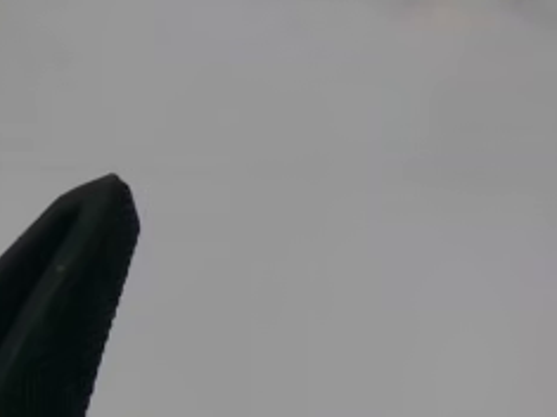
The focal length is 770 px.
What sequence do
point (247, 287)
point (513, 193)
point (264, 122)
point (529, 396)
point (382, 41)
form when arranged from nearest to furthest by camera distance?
point (529, 396) → point (247, 287) → point (513, 193) → point (264, 122) → point (382, 41)

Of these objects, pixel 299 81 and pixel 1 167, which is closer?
pixel 1 167

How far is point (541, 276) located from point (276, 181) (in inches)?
4.89

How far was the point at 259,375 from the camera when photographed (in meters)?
0.270

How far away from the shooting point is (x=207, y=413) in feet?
0.850

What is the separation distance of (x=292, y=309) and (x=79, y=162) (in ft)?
0.433

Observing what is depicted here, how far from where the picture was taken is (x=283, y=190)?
346 mm

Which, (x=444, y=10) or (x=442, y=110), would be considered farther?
(x=444, y=10)

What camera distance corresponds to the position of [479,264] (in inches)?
12.13

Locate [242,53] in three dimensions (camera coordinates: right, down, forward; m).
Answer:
(-0.018, -0.086, 0.436)

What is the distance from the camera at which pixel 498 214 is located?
331 mm

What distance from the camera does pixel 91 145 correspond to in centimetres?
37.3

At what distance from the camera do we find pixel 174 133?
0.378m

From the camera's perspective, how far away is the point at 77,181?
354 mm

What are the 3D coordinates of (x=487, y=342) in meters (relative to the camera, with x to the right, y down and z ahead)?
(0.078, 0.050, 0.278)

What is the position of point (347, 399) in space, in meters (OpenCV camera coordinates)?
(0.024, 0.065, 0.261)

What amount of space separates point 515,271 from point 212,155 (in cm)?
15.0

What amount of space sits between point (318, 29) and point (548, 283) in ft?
0.727

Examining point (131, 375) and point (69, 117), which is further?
point (69, 117)

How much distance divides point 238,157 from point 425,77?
121 mm

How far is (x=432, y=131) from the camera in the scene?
378 millimetres

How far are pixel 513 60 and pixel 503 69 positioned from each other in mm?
12

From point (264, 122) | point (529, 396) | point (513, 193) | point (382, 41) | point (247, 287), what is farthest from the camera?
point (382, 41)
